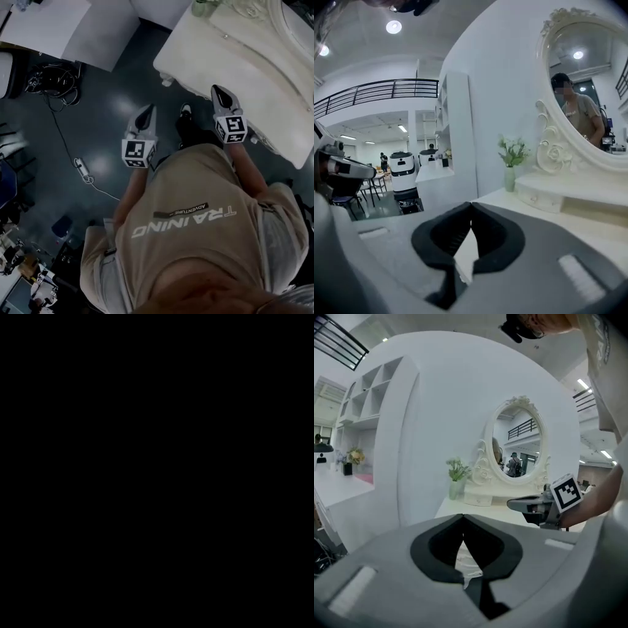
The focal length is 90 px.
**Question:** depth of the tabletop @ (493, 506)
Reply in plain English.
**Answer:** In camera coordinates, the tabletop @ (493, 506) has a depth of 592 mm.

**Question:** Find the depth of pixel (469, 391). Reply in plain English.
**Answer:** Looking through the camera, pixel (469, 391) is about 638 mm away.

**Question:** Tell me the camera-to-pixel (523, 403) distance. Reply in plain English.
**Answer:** Seen from the camera, pixel (523, 403) lies at a depth of 600 mm.

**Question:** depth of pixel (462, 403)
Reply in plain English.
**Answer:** The depth of pixel (462, 403) is 652 mm.

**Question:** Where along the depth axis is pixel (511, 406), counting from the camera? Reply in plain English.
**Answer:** The distance from the camera to pixel (511, 406) is 615 mm.

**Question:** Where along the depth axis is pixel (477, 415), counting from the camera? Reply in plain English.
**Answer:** Pixel (477, 415) has a depth from the camera of 666 mm.

